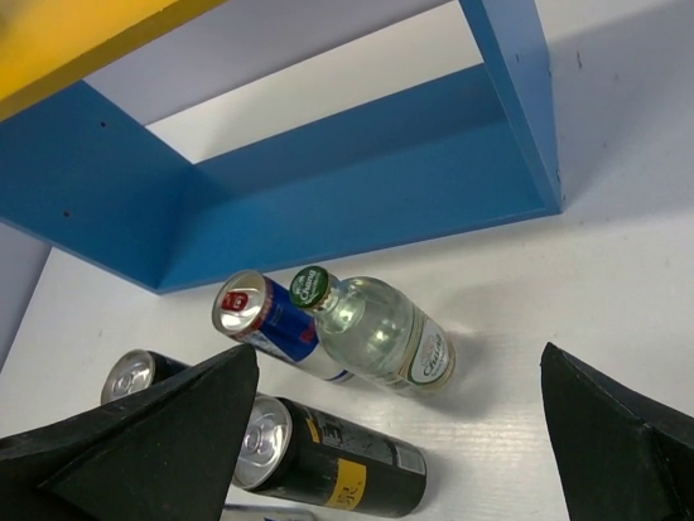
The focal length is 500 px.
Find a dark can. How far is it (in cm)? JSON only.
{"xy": [304, 454], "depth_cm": 27.8}
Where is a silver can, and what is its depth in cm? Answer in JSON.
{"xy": [256, 313], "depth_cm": 35.0}
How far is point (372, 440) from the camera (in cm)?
33.6
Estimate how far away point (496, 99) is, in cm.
49.8
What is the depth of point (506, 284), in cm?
42.2
